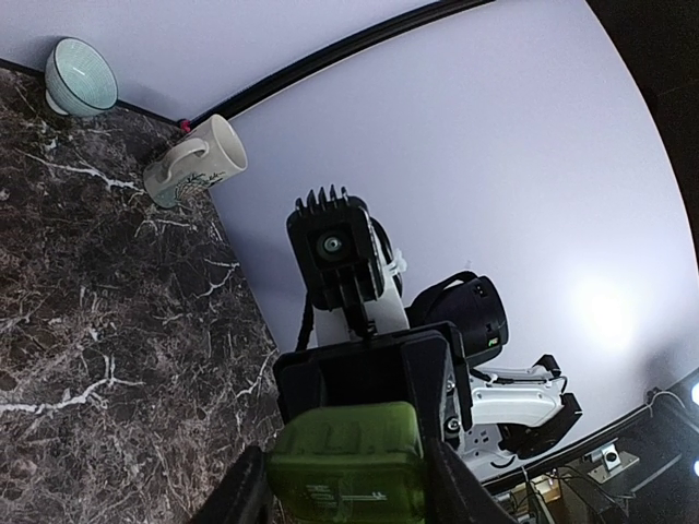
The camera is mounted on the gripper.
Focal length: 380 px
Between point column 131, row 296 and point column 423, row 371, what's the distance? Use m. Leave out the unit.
0.363
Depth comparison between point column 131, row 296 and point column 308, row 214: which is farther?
point column 131, row 296
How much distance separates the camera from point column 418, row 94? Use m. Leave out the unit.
0.686
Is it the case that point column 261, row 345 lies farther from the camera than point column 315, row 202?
yes
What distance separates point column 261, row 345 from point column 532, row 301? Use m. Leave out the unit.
0.528
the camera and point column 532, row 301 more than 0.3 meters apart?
yes
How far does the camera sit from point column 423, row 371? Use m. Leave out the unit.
0.150
